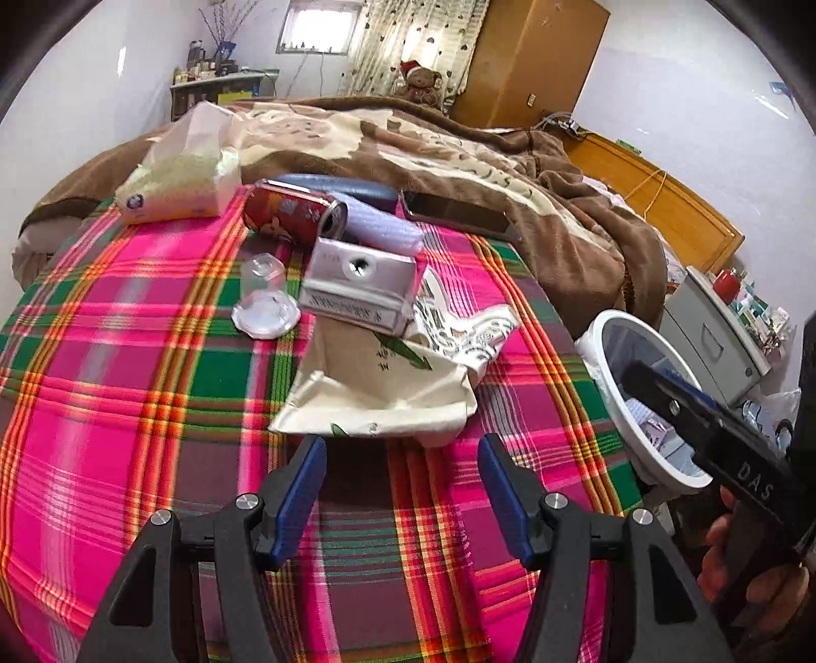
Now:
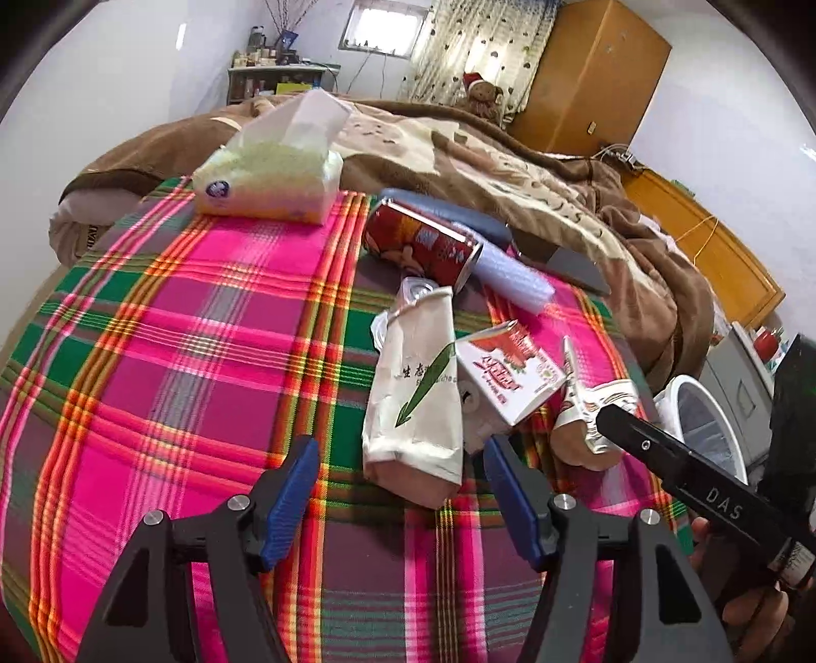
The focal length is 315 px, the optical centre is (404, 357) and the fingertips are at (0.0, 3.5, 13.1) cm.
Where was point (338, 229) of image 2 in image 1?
[233, 217]
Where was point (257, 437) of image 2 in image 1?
[142, 380]
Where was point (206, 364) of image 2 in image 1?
[115, 335]
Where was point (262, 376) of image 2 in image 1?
[151, 336]
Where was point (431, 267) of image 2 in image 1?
[295, 231]
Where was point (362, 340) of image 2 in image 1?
[232, 299]
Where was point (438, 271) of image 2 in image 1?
[301, 233]
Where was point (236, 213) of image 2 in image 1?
[153, 219]
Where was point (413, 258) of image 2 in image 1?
[281, 226]
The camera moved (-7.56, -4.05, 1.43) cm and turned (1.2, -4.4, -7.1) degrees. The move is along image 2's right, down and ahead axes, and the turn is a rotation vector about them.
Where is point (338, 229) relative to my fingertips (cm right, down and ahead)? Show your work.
Match in image 1: (233, 217)
Lens distortion: too large to triangulate
Depth by eye ≈ 26.6 cm
Right of the camera ≈ -6.0 cm
Down from the camera ≈ -11.8 cm
Offset = (right, down, depth) − fingertips = (-6.0, -11.8, 26.6) − (0.0, 3.5, 13.1) = (-6.0, -15.3, 13.5) cm
Between the fingers? no
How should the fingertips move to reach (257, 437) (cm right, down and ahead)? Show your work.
Match in image 1: (142, 380)
Lens distortion: too large to triangulate
Depth by eye ≈ 13.6 cm
Right of the camera ≈ -7.1 cm
Down from the camera ≈ 3.8 cm
Offset = (right, down, depth) − fingertips = (-7.1, 3.8, 13.6) − (0.0, 3.5, 13.1) = (-7.1, 0.3, 0.5) cm
Between the fingers? no
